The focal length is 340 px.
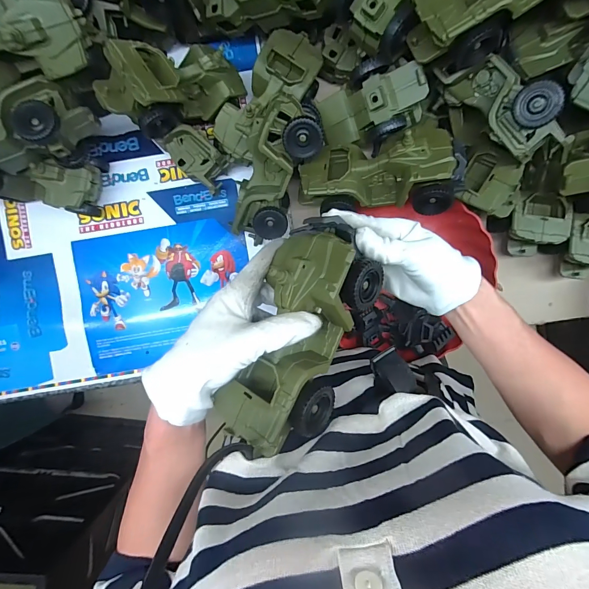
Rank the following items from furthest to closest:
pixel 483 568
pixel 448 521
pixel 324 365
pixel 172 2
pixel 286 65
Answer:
pixel 286 65 → pixel 172 2 → pixel 324 365 → pixel 448 521 → pixel 483 568

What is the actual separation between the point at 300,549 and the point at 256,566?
0.02m

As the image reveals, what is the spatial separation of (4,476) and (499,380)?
1.08m

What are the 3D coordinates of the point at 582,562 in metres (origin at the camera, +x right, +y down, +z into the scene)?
(0.132, 0.123, 0.158)

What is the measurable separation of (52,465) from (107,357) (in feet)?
2.03

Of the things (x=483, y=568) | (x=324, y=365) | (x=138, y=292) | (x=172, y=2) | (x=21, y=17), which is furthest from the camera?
(x=138, y=292)

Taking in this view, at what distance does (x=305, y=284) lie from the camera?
27.4 centimetres

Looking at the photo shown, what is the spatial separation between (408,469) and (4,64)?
21.67 inches

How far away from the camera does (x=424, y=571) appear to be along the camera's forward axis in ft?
0.54

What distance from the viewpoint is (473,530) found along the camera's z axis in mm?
174

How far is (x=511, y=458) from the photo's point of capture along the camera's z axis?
1.007 ft

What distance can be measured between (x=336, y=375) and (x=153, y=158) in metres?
0.41

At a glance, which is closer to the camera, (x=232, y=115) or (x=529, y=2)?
(x=529, y=2)

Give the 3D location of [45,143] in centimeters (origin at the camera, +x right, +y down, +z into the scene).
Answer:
(-29.1, -17.7, 40.3)

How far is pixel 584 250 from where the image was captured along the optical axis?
45.1 cm

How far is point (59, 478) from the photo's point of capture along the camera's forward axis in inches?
33.14

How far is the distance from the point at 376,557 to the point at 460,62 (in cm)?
43.6

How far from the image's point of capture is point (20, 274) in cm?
51.6

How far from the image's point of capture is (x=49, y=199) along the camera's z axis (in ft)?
1.47

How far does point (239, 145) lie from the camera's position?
0.45m

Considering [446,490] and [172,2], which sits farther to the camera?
[172,2]

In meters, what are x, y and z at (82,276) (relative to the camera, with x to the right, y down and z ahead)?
(-0.317, -0.027, 0.517)
